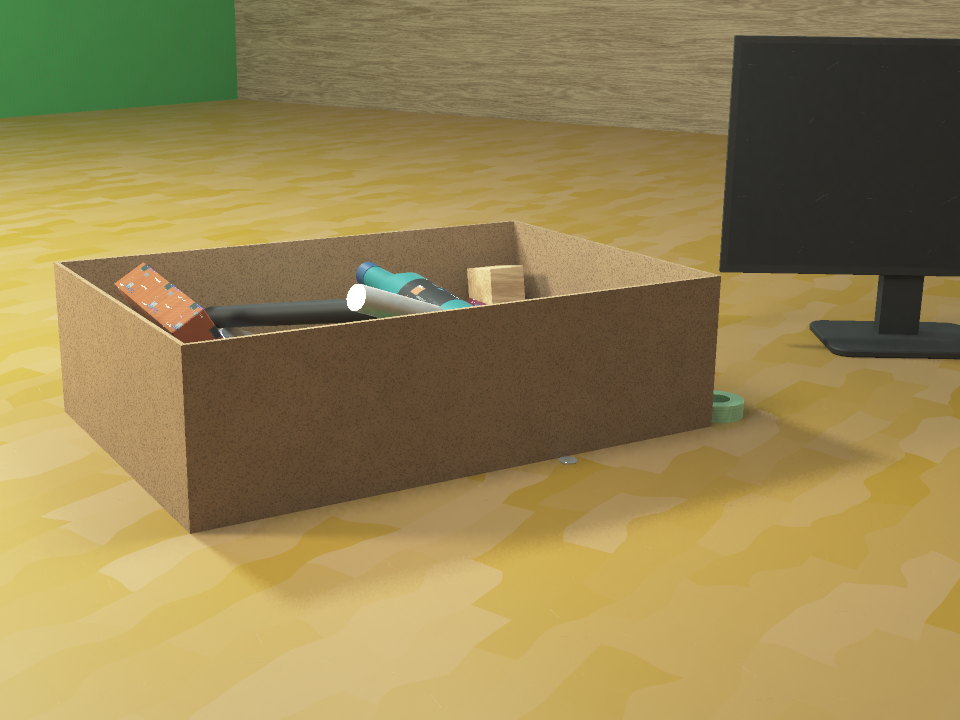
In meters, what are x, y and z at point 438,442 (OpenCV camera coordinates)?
(-0.040, 0.079, 1.260)

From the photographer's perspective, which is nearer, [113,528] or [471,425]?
[113,528]

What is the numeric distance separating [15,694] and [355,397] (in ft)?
1.382

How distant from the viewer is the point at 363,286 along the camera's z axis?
1.252 m

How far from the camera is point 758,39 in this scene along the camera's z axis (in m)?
1.711

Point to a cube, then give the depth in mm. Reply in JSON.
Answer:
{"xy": [496, 283], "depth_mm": 1641}

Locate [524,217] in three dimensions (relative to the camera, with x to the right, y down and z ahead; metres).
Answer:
(0.095, -0.304, 2.798)

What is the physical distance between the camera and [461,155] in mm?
3859

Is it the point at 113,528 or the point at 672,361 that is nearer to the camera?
the point at 113,528

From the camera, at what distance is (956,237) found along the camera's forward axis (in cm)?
177.5

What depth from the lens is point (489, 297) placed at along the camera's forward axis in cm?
164.3

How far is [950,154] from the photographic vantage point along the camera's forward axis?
5.726 ft

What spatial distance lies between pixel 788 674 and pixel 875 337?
0.976 meters

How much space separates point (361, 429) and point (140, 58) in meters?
4.418

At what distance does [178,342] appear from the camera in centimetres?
110.6

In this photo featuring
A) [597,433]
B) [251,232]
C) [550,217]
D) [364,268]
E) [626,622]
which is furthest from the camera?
[550,217]

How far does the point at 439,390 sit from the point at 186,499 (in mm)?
259

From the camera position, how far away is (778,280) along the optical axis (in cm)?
221.0
